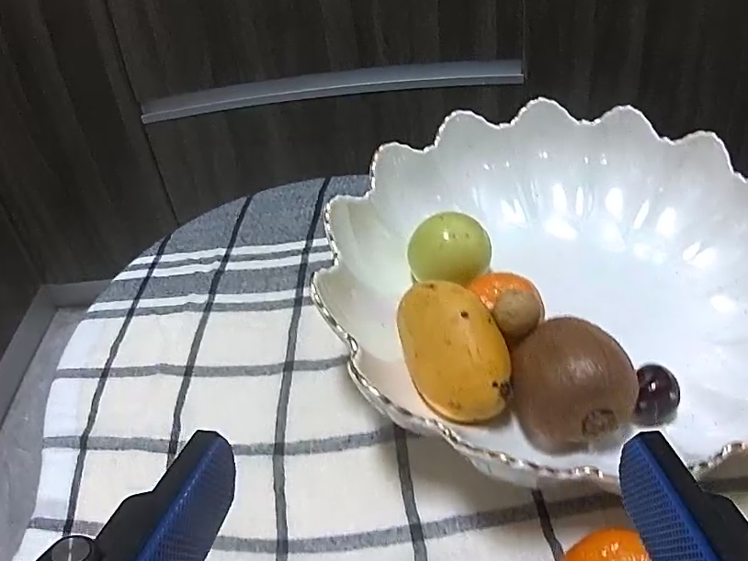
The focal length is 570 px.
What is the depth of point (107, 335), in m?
0.339
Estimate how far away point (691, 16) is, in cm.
69.8
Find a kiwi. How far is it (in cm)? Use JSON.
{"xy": [572, 382], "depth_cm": 23.2}
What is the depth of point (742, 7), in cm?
67.8
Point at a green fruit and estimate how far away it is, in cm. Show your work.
Pixel: (448, 247)
Opposite edges: (407, 248), (491, 248)
Apparent size = 491 - 407 = 84 px
Real size: about 4.7 cm
Depth = focal length * real size / apparent size = 570 * 4.7 / 84 = 31.9 cm
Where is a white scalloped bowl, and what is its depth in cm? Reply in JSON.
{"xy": [709, 250], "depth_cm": 33.4}
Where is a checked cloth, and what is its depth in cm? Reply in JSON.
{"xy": [249, 397], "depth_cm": 29.9}
